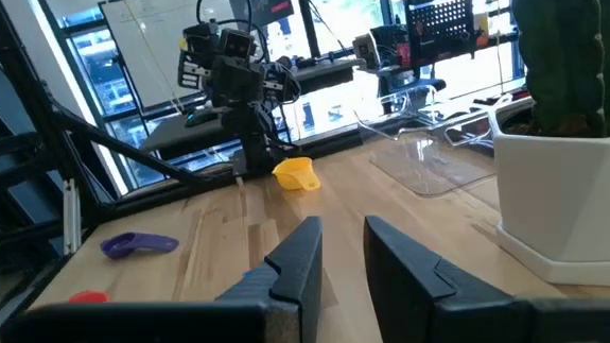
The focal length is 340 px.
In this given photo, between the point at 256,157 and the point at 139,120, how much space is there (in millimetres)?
3259

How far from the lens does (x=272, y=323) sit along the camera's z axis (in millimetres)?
38

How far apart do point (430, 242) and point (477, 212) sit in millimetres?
82

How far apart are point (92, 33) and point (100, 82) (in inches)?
17.87

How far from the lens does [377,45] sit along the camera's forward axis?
2814 millimetres

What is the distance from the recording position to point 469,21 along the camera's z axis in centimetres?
248.0

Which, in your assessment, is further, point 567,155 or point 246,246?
point 246,246

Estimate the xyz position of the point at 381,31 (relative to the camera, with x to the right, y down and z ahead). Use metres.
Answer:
(0.615, -1.125, 2.744)

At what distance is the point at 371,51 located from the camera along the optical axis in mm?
2831

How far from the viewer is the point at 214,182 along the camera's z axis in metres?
0.75

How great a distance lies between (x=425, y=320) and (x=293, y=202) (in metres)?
0.53

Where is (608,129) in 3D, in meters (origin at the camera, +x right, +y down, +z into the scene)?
(0.236, -0.033, 0.259)

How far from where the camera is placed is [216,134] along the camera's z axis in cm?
110.0

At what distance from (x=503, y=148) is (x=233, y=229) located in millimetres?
403

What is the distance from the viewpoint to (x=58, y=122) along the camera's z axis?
25.77 inches

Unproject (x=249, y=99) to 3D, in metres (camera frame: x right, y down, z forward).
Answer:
(-0.089, -0.117, 0.562)

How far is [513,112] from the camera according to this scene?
333mm

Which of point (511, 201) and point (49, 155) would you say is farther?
point (49, 155)

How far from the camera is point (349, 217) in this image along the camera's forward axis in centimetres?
49.7

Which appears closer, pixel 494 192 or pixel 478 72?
pixel 494 192

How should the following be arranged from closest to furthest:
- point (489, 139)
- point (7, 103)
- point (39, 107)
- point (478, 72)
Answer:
1. point (489, 139)
2. point (39, 107)
3. point (7, 103)
4. point (478, 72)

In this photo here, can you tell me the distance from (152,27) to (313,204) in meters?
3.25

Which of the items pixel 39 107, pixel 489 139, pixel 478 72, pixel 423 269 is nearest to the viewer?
pixel 423 269
